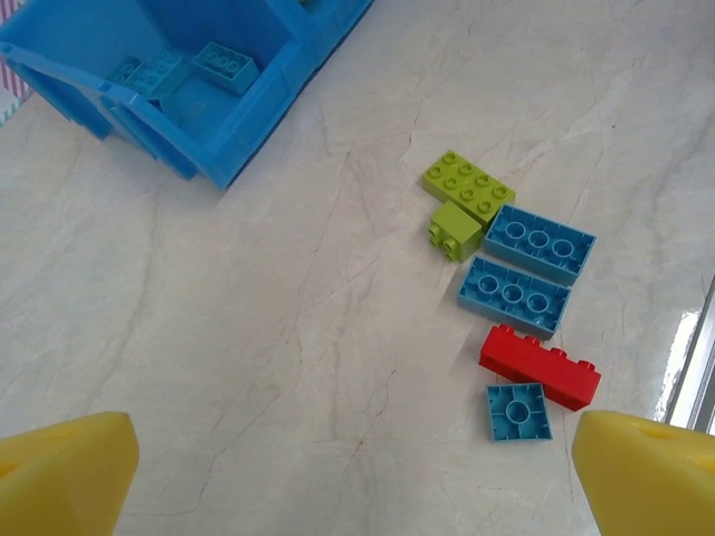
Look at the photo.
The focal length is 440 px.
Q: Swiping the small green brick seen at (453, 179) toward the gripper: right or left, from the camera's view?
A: left
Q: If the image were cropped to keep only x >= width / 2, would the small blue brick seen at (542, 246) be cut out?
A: no
